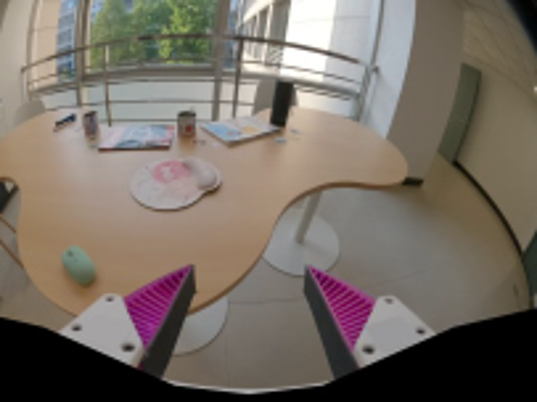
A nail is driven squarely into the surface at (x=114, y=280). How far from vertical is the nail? 0°
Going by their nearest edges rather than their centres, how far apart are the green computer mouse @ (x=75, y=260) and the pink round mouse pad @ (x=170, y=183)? 19.8 centimetres
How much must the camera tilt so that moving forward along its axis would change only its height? 52°
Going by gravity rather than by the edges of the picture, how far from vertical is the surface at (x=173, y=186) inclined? 89°
